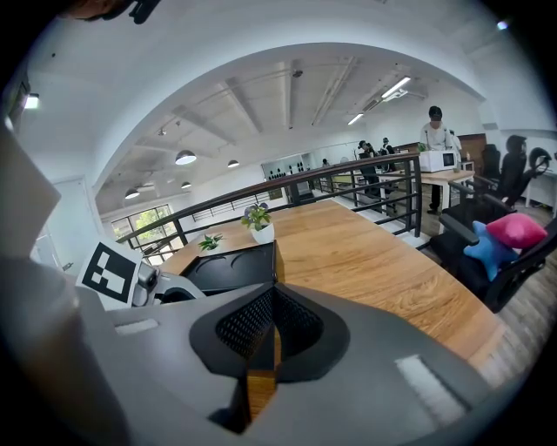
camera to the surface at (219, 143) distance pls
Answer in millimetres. 5005 millimetres
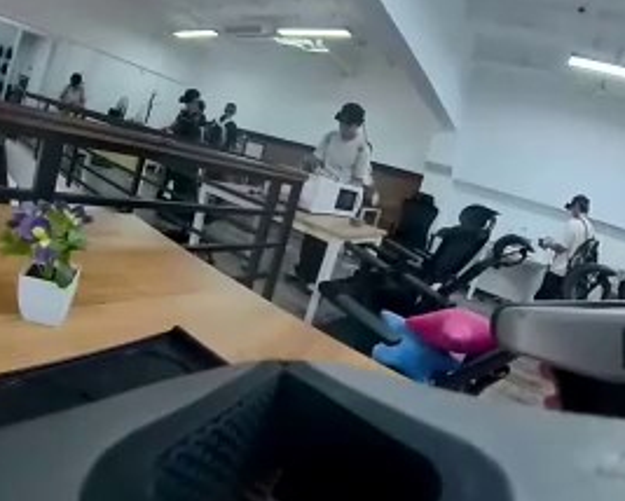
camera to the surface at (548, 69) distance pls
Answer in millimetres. 3726 millimetres
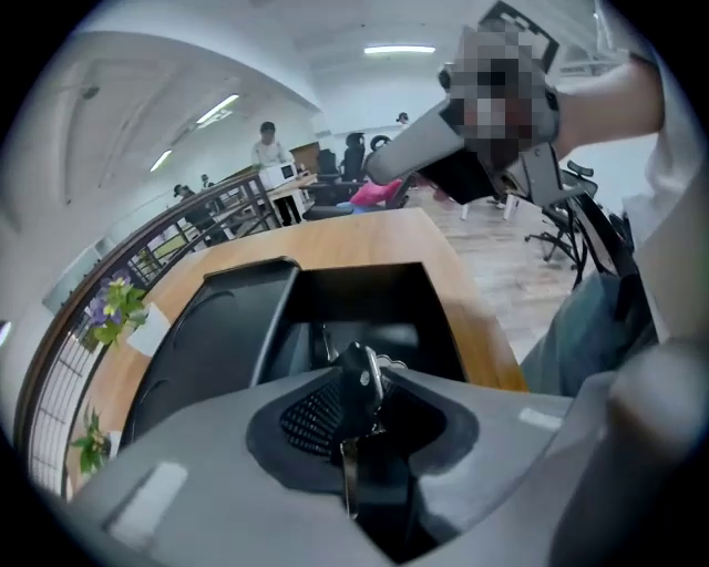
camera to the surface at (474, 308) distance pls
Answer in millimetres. 173 millimetres
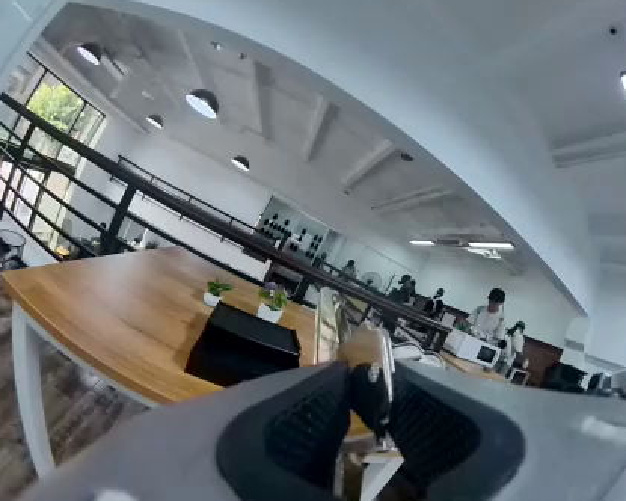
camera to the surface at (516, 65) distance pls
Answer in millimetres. 1235 millimetres
